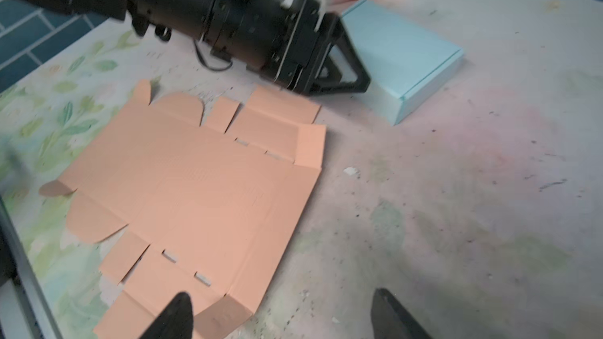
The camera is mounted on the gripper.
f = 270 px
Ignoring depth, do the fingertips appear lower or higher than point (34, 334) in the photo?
Higher
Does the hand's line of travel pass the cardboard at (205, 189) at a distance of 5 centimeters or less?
No
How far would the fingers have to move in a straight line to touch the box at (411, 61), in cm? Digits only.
30.7
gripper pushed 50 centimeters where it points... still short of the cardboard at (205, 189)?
No
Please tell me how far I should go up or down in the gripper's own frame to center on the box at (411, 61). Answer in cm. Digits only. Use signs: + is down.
-3.2
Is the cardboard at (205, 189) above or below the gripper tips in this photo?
Above
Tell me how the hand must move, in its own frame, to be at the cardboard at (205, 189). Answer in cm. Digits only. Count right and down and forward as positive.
-8.1, 9.6, 20.4
